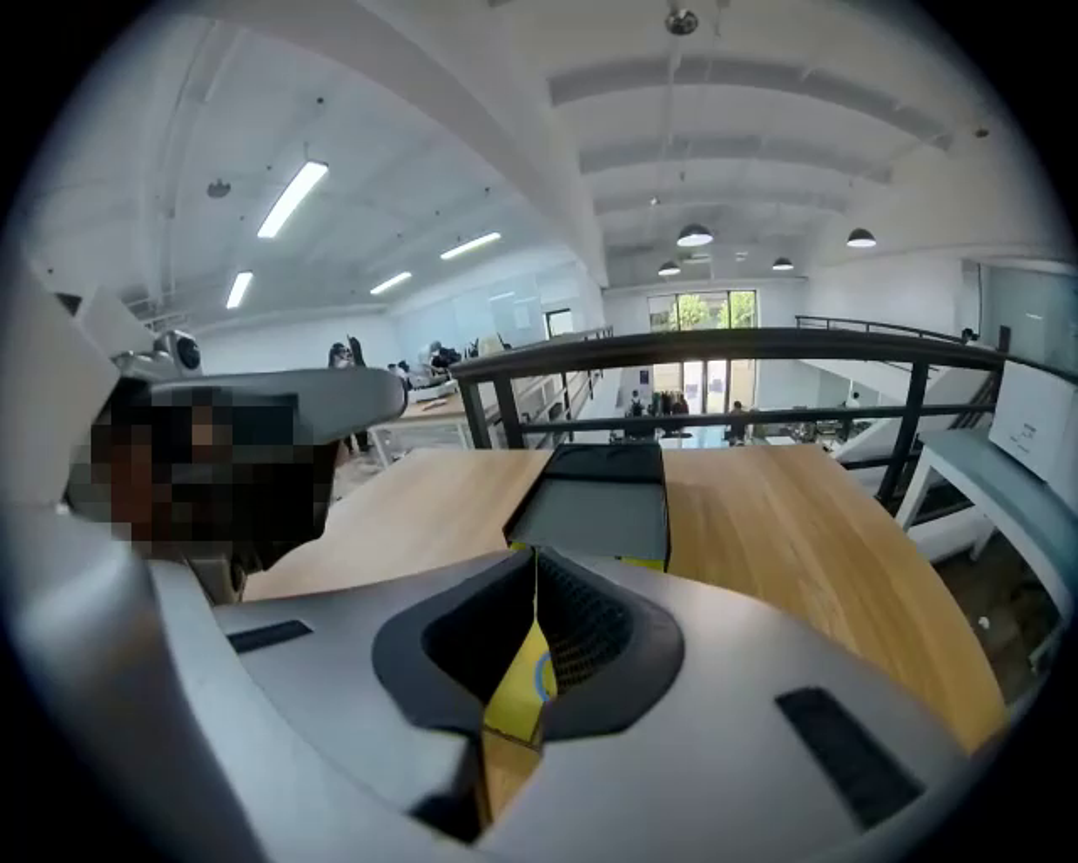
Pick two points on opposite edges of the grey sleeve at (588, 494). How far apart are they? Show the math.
Physical span ~ 19.9 cm
Opposite edges: (533, 486), (666, 506)
Span in the image = sqrt((666 - 533)**2 + (506 - 486)**2) = 134 px
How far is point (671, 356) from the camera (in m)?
0.58
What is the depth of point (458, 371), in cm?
77.8
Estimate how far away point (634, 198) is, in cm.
360.8
